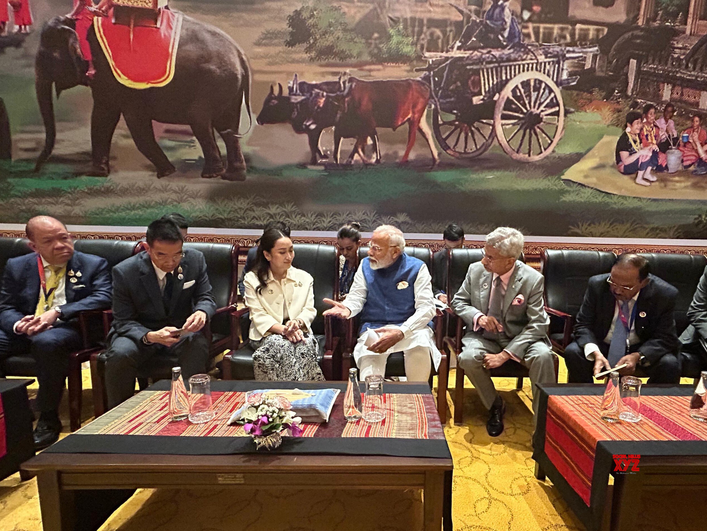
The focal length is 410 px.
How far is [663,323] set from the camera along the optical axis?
2.42 meters

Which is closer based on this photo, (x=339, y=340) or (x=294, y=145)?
(x=339, y=340)

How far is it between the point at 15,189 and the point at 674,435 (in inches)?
225

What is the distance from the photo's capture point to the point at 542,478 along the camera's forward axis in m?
2.04

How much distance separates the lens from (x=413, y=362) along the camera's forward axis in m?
2.54

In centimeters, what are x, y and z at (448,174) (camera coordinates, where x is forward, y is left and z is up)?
(424, -98, 94)

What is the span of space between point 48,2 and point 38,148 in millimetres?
1425

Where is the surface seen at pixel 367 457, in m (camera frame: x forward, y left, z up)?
(1.38, -0.05, -0.65)

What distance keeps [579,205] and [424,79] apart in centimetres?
204

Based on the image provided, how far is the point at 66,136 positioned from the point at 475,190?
14.0 ft

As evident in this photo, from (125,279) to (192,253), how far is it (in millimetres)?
435

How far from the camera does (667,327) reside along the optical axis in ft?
7.95

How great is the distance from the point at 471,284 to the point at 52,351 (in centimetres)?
262

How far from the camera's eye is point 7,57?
411cm

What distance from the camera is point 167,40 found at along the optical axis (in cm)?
407

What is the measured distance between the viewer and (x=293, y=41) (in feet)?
13.3

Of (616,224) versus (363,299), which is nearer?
(363,299)

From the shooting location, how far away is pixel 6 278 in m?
2.65

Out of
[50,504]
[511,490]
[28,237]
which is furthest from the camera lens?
[28,237]

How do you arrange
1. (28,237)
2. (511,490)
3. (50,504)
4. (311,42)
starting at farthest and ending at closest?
(311,42) → (28,237) → (511,490) → (50,504)

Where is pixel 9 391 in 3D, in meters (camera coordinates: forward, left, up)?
(1.85, 1.56, -0.57)

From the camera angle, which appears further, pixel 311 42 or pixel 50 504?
pixel 311 42

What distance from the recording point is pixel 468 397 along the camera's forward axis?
2.99 metres
